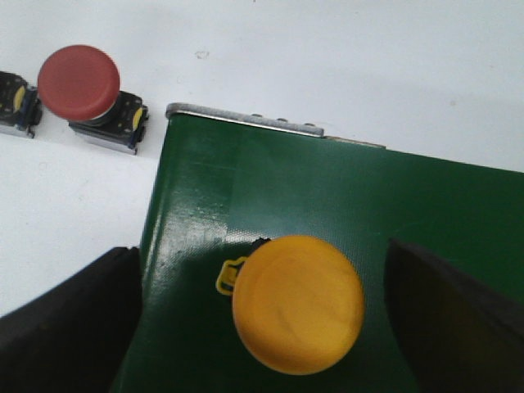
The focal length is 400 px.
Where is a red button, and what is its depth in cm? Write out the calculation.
Pixel: (79, 79)
Endpoints: (38, 83), (119, 83)
Apparent span = 119 - 38 = 81 px
Physical span: about 3.7 cm
Depth = focal length * physical span / apparent span = 400 * 3.7 / 81 = 18.3 cm
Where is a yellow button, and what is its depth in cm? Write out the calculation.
Pixel: (299, 294)
Endpoints: (298, 236), (298, 374)
Apparent span = 374 - 236 = 138 px
Physical span: about 3.7 cm
Depth = focal length * physical span / apparent span = 400 * 3.7 / 138 = 10.7 cm
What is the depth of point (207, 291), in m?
0.185
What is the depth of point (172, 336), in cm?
18.0
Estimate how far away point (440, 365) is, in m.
0.087
